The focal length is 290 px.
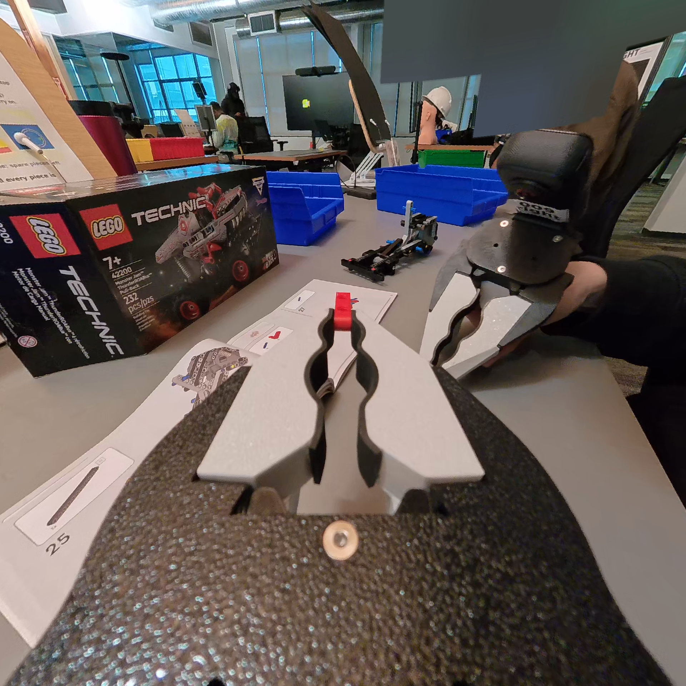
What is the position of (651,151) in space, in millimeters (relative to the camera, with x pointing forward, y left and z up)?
(842, -902, 560)

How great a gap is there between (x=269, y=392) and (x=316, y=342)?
0.097ft

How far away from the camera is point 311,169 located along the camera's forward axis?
3.387 metres

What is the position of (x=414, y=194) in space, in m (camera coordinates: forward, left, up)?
(0.727, -0.181, 0.374)

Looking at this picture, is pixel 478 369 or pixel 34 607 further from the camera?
pixel 478 369

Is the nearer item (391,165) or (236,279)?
(236,279)

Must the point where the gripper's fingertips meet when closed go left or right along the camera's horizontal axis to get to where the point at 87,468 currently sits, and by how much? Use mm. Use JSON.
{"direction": "left", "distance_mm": 168}

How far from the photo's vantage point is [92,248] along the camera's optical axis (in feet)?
0.740

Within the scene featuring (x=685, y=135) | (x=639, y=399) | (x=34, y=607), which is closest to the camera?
(x=34, y=607)

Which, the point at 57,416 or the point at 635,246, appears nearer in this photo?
the point at 57,416

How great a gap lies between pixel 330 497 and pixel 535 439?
0.150 metres

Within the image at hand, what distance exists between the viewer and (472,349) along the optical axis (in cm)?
22.2

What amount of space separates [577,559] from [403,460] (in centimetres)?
3.4

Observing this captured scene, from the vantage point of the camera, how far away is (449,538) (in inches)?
1.98

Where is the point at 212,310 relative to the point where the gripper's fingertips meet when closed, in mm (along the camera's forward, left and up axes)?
(205, 162, 26)

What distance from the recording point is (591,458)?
7.56 inches

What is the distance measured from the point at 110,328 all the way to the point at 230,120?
14.738 ft

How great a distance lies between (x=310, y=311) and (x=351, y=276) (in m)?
0.119

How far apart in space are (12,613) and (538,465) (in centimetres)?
22.9

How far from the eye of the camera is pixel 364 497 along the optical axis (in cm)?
17.3

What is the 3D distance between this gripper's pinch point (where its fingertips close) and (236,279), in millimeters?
285

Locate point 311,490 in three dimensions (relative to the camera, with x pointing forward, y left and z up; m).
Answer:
(0.177, 0.019, -0.091)

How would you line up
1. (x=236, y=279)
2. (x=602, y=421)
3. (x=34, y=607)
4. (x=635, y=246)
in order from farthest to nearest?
(x=635, y=246)
(x=236, y=279)
(x=602, y=421)
(x=34, y=607)

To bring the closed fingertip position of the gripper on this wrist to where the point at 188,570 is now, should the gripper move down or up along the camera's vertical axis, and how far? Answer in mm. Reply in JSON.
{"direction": "down", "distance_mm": 51}

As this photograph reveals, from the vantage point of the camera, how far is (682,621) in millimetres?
128

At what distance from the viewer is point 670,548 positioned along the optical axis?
150 millimetres

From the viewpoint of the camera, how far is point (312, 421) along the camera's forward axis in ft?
0.252
